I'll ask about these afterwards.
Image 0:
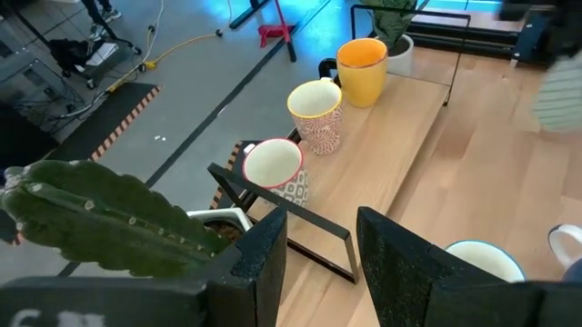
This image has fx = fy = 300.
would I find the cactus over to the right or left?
Left
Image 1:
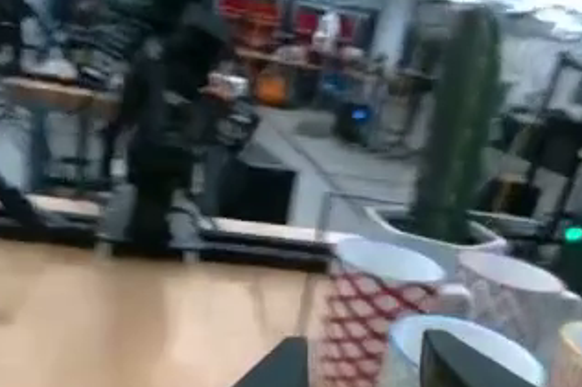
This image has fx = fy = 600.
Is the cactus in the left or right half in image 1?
Right
